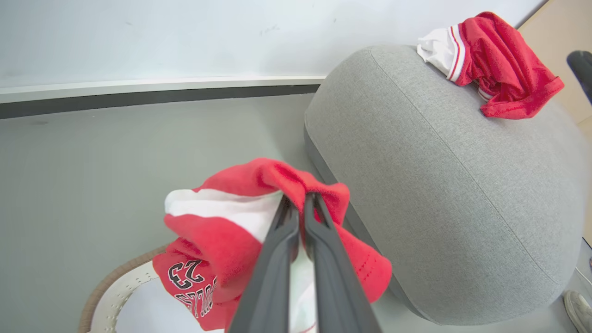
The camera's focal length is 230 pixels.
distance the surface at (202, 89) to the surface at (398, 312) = 74 cm
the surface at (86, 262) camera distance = 36 cm
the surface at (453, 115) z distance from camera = 37 cm
